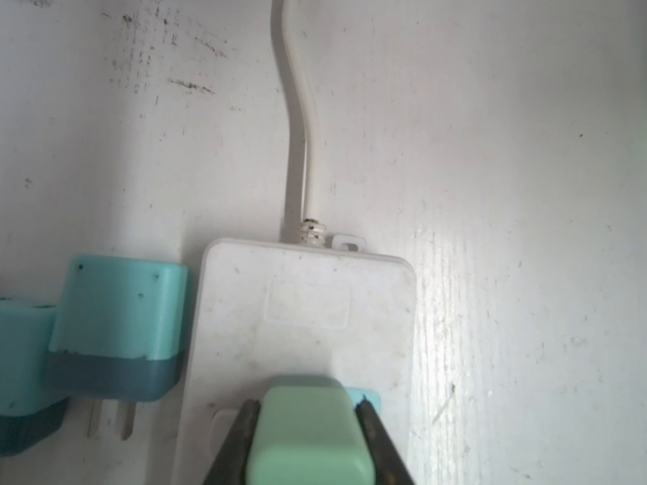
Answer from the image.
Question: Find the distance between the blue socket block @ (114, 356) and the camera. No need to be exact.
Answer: approximately 11cm

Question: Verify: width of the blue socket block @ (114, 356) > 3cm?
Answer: yep

